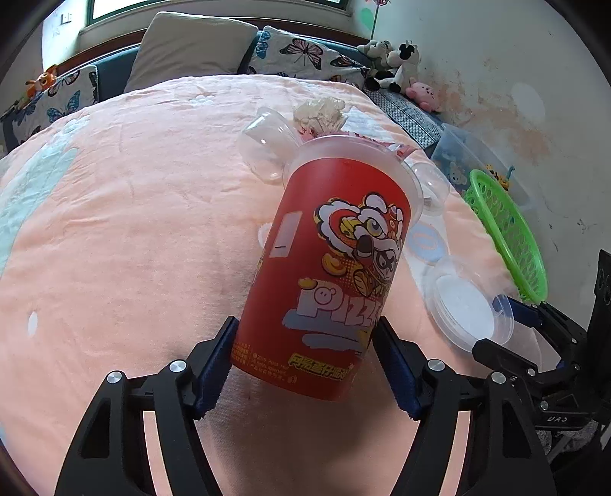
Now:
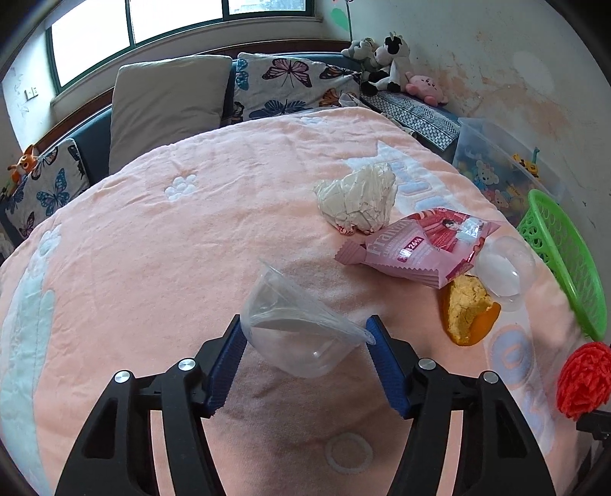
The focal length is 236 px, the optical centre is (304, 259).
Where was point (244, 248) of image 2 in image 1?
[240, 130]
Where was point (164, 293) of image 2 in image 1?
[179, 142]
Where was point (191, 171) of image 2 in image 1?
[211, 93]
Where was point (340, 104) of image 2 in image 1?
hidden
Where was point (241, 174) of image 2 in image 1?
[248, 100]
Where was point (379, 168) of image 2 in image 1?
[335, 100]
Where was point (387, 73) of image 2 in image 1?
[392, 74]
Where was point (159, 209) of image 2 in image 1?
[184, 107]
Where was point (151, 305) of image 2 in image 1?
[167, 147]
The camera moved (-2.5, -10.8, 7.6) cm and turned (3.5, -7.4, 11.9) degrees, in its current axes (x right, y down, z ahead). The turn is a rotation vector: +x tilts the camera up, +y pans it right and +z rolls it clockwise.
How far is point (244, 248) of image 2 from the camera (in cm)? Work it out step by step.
Match in image 1: (240, 130)
Lens distortion: too large to triangulate
Estimated depth ≈ 17.2 cm
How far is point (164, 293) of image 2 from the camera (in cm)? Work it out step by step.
Match in image 1: (179, 142)
Lens distortion: too large to triangulate
Estimated depth ≈ 14.9 cm
